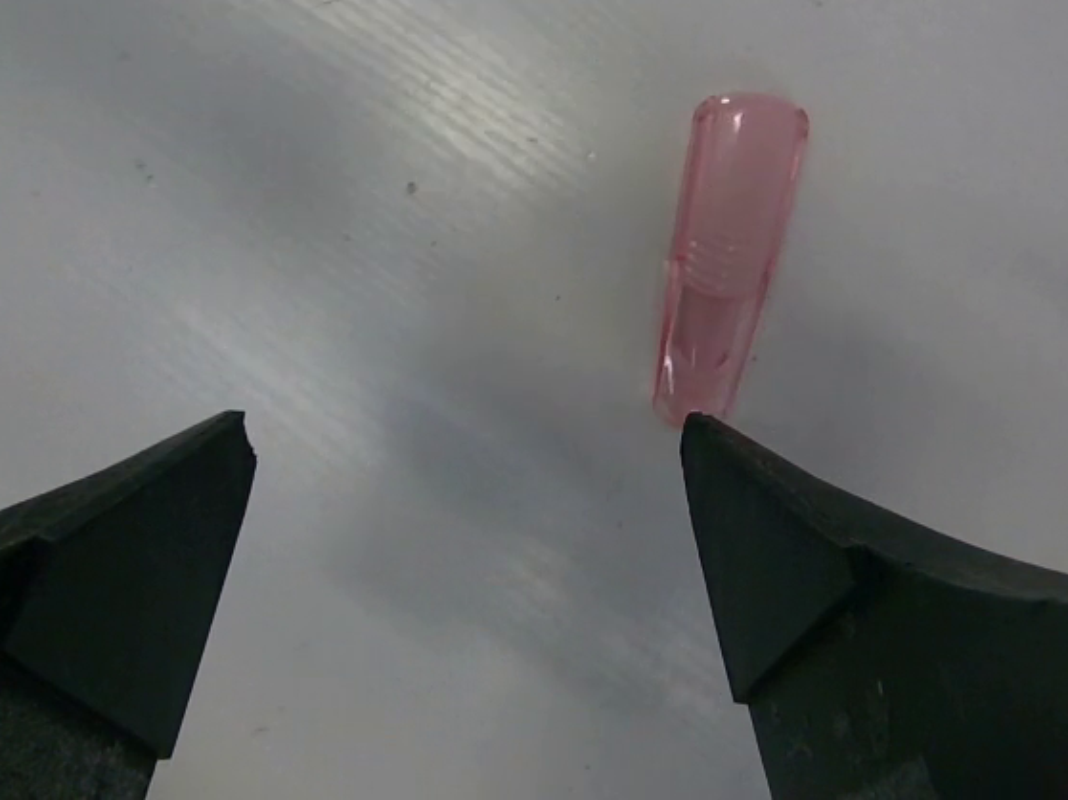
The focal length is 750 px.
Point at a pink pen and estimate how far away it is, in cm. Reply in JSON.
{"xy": [747, 140], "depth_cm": 17.7}
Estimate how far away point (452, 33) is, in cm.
19.2
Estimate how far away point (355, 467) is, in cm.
21.7
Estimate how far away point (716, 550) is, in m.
0.127
